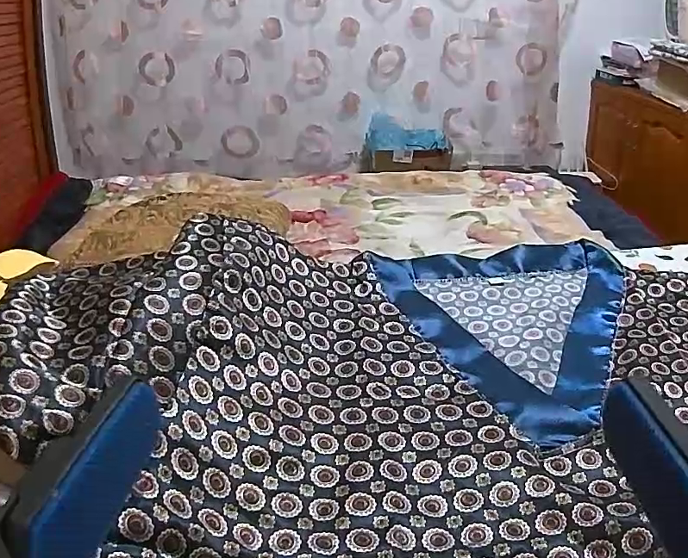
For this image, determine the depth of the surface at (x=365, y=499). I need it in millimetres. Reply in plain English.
Relative to the camera, the surface at (x=365, y=499) sits at a depth of 260 millimetres.
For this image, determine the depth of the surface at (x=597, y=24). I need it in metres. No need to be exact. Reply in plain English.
In camera coordinates, the surface at (x=597, y=24) has a depth of 1.99 metres.
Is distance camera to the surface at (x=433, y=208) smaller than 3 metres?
Yes
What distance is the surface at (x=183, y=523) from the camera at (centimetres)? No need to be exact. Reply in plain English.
Relative to the camera, the surface at (x=183, y=523) sits at a depth of 22 centimetres.
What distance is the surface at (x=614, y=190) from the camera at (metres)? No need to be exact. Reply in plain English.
Measured from the camera, the surface at (x=614, y=190) is 2.08 metres away.
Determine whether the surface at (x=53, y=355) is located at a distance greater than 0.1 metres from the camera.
Yes
